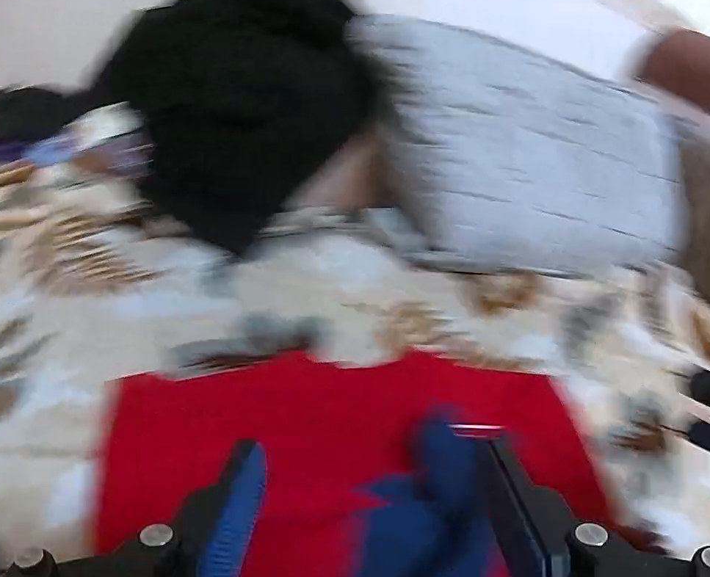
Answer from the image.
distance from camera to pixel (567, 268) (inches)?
The camera is 22.5 in from pixel (567, 268).
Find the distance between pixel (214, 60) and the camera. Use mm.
Maybe 527 mm.
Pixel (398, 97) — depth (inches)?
It's about 21.7 in away.
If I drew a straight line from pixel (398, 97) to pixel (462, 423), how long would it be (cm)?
Around 41.5 cm, point to point.
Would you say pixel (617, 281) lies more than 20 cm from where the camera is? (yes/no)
yes
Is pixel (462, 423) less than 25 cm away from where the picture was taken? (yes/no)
no
